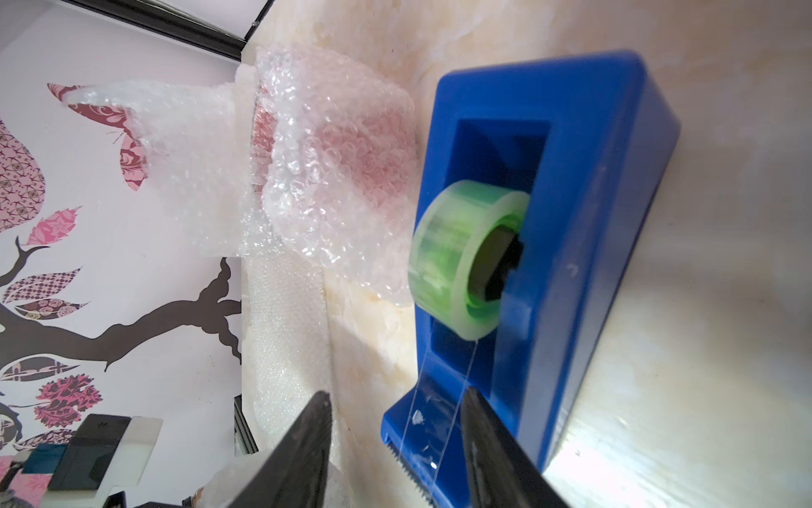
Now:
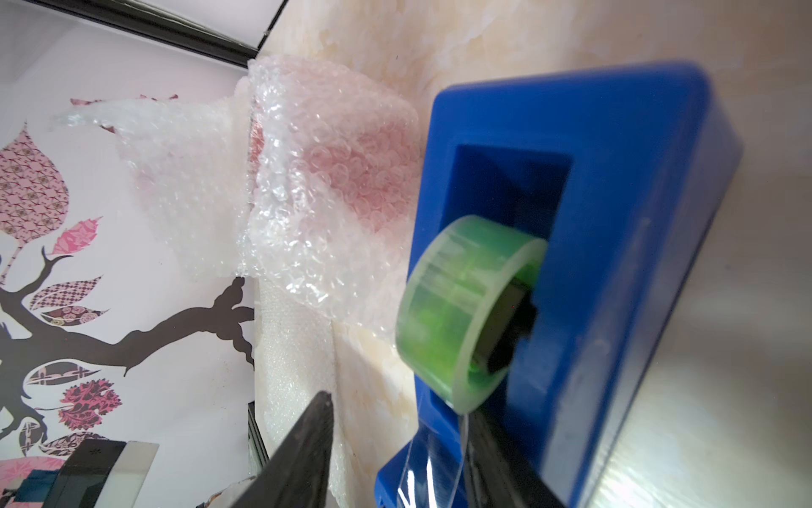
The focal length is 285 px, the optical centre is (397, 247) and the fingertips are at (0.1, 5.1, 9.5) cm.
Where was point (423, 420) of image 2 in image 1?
[424, 369]
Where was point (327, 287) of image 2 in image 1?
[339, 250]
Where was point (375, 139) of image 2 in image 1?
[377, 122]
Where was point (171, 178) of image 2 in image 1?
[182, 157]
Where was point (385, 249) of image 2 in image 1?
[388, 221]
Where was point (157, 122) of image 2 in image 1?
[170, 102]
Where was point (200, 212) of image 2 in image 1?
[205, 192]
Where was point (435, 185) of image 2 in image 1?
[440, 152]
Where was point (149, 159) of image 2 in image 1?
[162, 138]
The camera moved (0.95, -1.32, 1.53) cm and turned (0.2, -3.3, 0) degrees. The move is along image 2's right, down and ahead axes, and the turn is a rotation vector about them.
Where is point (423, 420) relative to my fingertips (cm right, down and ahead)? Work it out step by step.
Match in image 1: (424, 369)
Lens distortion: small
With the camera's turn undone = (424, 369) rotated by (-0.2, 3.3, 0) degrees = (441, 371)
Disparity in y = 371 - 420 = -49 px
Pixels from centre = 371 - 247 = 124 px
Depth = (focal length * move down - pixels from centre * move ahead) / disparity = (285 * (-1.32) - 124 * 1.53) / (-49) = (-376.2 - 189.72) / (-49) = -565.92 / (-49) = 11.5 cm
Right of the camera ≈ 1.1 cm
Down from the camera ≈ 6.5 cm
From the fingertips = (right, down, depth) - fingertips = (1.1, 6.5, 11.5) - (0.1, 5.1, 9.5) = (1.0, 1.4, 2.0) cm
Would the fingertips close on that exact spot? no
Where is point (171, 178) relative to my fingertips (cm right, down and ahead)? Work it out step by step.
Match in image 1: (182, 157)
Lens distortion: small
With the camera's turn undone = (182, 157) rotated by (-0.2, 3.3, 0) degrees = (207, 162)
Disparity in x = 207 - 171 = 36 px
Pixels from centre = 207 - 397 = -190 px
Depth = (focal length * move right - pixels from centre * move ahead) / disparity = (285 * 0.95 - (-190) * 1.53) / 36 = (270.75 - (-290.7)) / 36 = 561.45 / 36 = 15.6 cm
Right of the camera ≈ -12.4 cm
Down from the camera ≈ -3.5 cm
From the fingertips = (right, down, depth) - fingertips = (-12.4, -3.5, 15.6) - (0.1, 5.1, 9.5) = (-12.5, -8.6, 6.1) cm
Would the fingertips close on that exact spot? no
